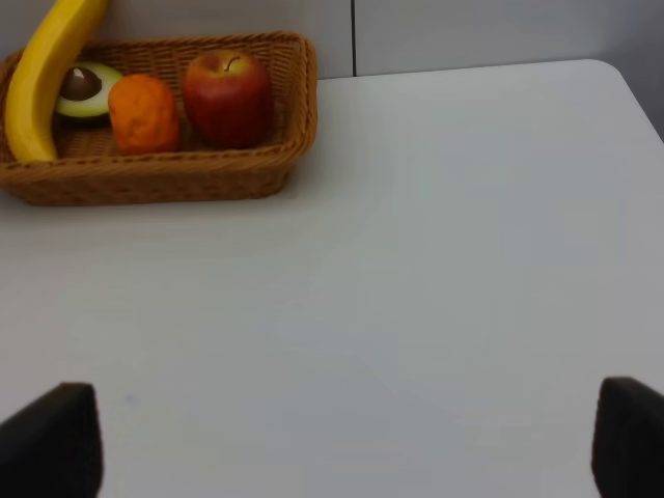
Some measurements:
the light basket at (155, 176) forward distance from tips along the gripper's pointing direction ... 390 millimetres
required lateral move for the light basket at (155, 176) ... left
